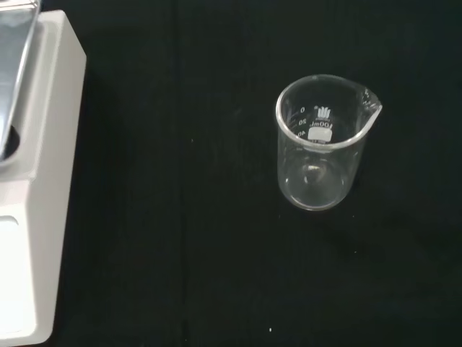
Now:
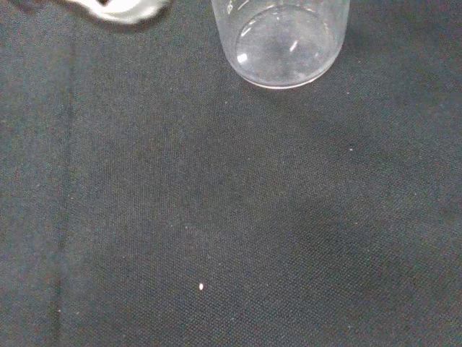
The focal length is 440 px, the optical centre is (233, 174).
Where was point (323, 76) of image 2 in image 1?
[338, 204]
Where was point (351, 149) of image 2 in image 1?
[355, 251]
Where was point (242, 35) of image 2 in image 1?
[290, 178]
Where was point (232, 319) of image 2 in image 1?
out of view
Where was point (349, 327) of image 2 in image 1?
out of view
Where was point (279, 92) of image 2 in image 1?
[311, 212]
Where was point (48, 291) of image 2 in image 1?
[179, 329]
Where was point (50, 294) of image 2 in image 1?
[180, 331]
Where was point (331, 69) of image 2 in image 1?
[342, 199]
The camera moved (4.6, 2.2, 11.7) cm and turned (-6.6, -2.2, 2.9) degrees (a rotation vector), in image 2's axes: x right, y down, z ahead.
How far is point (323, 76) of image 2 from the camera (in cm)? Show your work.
Same point in image 1: (338, 204)
Lens distortion: small
Corrected for the turn = (338, 204) rotated by (6.6, 2.2, -2.9) degrees = (356, 147)
Parallax in y = 147 − 76 = 71 px
Pixels from centre = 147 − 174 = -27 px
Depth = (focal length × move down − pixels from centre × move ahead) / parallax = (440 × 2.2 − (-27) × 11.7) / 71 = (968 − (-315.9)) / 71 = 1283.9 / 71 = 18.1 cm
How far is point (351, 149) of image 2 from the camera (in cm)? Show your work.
Same point in image 1: (355, 251)
Lens distortion: small
Corrected for the turn = (355, 251) rotated by (6.6, 2.2, -2.9) degrees = (374, 194)
Parallax in y = 194 − 149 = 45 px
Pixels from centre = 194 − 174 = 20 px
Depth = (focal length × move down − pixels from centre × move ahead) / parallax = (440 × 2.2 − 20 × 11.7) / 45 = (968 − 234) / 45 = 734 / 45 = 16.3 cm
